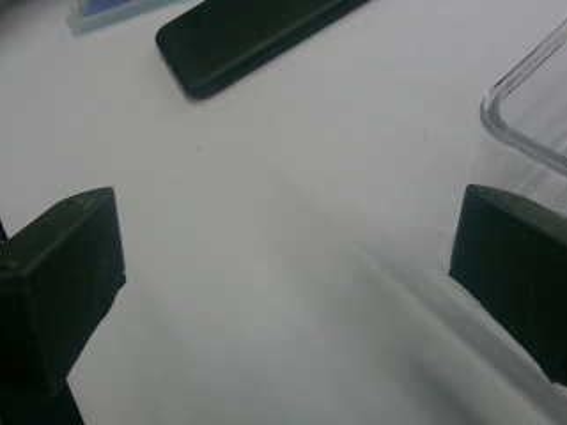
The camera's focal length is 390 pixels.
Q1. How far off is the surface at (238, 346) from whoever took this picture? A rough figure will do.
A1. 6 in

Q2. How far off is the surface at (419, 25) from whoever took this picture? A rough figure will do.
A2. 8 in

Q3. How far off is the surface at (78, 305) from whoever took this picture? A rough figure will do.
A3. 3 in

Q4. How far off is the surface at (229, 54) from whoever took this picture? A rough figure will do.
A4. 9 in

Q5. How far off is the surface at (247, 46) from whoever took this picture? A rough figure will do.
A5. 9 in

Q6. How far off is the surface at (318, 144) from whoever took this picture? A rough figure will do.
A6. 7 in

